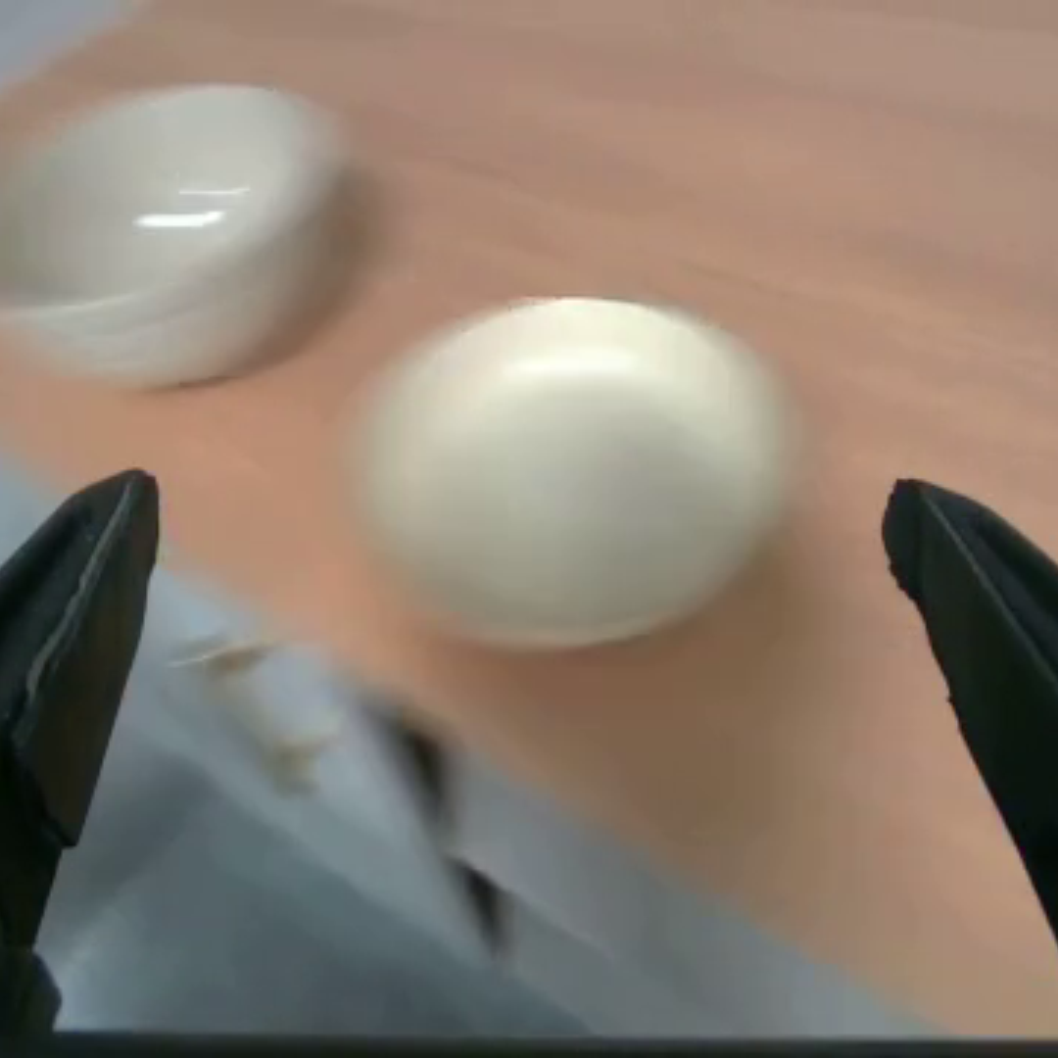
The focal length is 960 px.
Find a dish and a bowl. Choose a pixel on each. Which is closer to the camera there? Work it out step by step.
Dish: at (571, 465), depth ≈ 30.7 cm
Bowl: at (157, 192), depth ≈ 42.1 cm
Comparison: 30.7 < 42.1
Answer: dish
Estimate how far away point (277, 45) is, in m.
0.56
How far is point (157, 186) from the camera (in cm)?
42.0
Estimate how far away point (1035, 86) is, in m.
0.42
